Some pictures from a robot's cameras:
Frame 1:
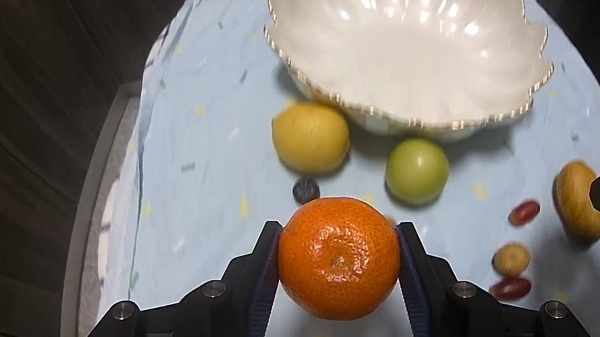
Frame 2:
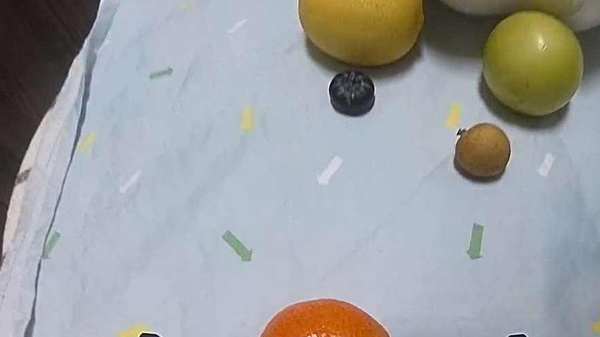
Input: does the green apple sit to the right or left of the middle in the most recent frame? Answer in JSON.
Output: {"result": "right"}
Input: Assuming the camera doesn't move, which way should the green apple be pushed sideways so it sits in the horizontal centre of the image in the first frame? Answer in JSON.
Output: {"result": "left"}
